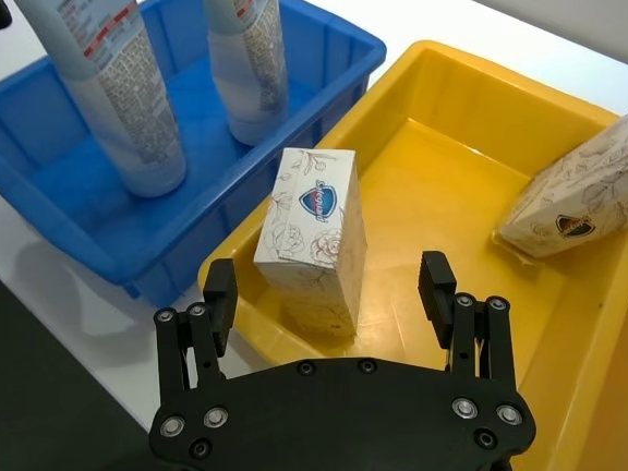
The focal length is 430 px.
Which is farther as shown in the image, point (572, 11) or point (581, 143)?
point (572, 11)

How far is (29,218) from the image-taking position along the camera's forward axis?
21.9 cm

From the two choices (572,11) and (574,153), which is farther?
(572,11)

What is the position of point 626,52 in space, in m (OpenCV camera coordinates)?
(0.288, -0.168, 0.389)

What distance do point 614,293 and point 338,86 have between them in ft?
0.613

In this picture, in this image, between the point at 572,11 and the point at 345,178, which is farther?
the point at 572,11

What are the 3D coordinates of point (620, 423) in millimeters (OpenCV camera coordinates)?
(147, 90, 207)

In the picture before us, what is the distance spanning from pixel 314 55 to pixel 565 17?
0.257 metres

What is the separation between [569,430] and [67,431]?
0.943 meters

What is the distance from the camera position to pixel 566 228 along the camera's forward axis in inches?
9.55

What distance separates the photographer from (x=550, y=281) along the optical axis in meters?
0.275

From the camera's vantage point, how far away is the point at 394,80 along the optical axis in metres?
0.277

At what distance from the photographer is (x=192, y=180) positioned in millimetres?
312

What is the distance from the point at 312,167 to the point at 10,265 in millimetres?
230

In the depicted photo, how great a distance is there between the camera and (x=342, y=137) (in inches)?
9.75

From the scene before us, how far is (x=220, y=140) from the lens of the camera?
33.1 centimetres

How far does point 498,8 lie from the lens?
425 mm

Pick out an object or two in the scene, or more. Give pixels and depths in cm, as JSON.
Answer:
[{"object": "blue bin", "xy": [71, 228], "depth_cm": 21.7}, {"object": "yellow bin", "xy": [441, 189], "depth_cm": 30.8}]
